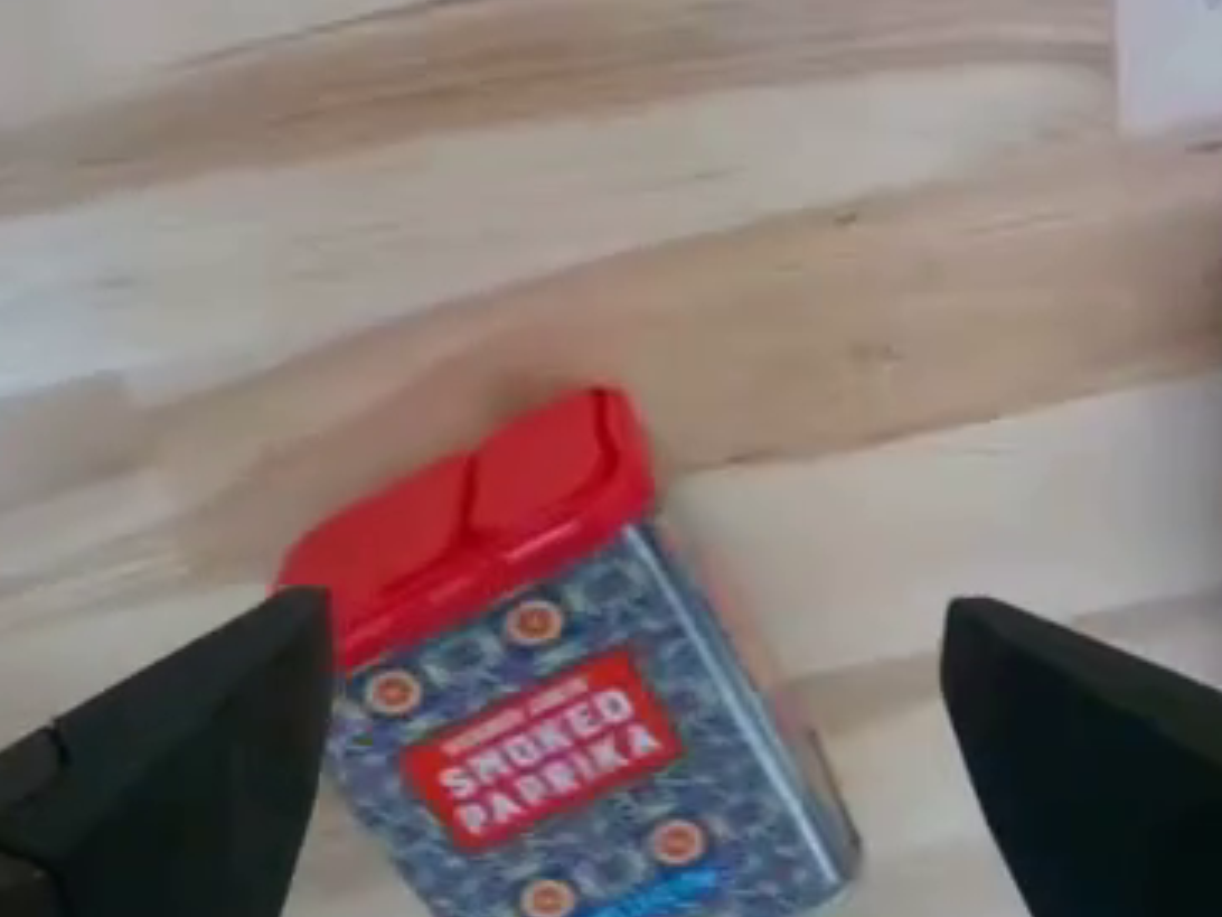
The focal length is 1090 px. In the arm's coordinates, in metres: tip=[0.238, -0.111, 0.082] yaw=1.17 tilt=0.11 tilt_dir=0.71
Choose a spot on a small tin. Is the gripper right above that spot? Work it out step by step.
Small tin: pixel (575, 767)
Spot straight below the gripper: (588, 470)
Gap right in the image ~ -0.002 m
Gap up in the image ~ -0.046 m
Image right, in the arm's axes = (cos(yaw), sin(yaw)) = (cos(1.17), sin(1.17)) = (0.390, 0.921)
Image up, in the arm's axes = (-sin(yaw), cos(yaw)) = (-0.921, 0.390)
Move = gap right * image right + gap up * image up = -0.002 * (0.390, 0.921) + (-0.046) * (-0.921, 0.390) = (0.042, -0.020) m
New position = tip + move = (0.238, -0.111) + (0.042, -0.020) = (0.280, -0.131) m
Distance to move = sqrt(0.042**2 + (-0.020)**2) = 0.047 m
Lined up (within 0.02 m)? 0.047 >= 0.02, so no
